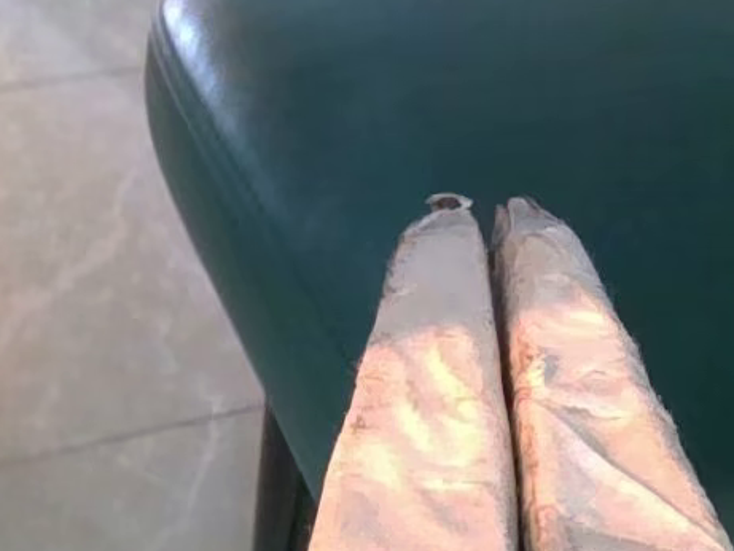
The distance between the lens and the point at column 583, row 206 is 26.7 centimeters.
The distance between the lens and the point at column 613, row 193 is 27.0 centimeters.
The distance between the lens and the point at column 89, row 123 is 130.6 centimeters.
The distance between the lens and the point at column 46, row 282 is 110.1 centimeters.
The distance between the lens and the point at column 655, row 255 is 25.4 centimeters.
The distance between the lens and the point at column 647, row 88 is 30.0 centimeters.
